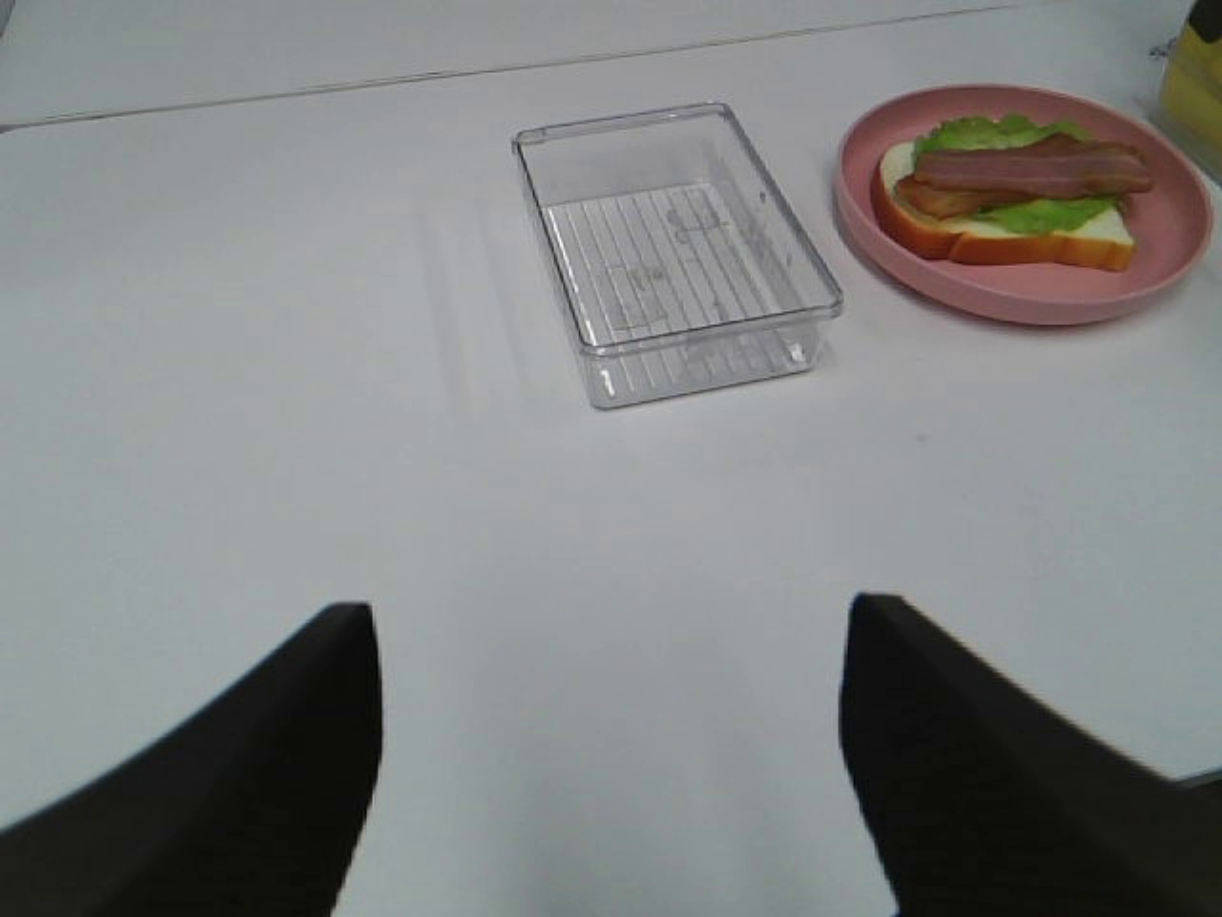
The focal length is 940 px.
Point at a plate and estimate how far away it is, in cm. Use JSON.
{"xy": [1169, 220], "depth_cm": 55.3}
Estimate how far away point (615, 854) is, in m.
0.339
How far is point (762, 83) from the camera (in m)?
0.683
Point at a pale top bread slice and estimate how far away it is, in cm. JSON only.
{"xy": [1100, 243], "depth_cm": 53.1}
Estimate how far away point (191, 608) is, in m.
0.404
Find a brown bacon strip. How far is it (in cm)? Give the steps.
Position in the image: (1062, 167)
Opposite edges: (915, 166), (1146, 166)
Size in pixels = 1146 − 915 = 231 px
Real size ≈ 13.4 cm
Distance = focal length × real size ÷ size in pixels = 940 × 13.4 ÷ 231 = 54.5 cm
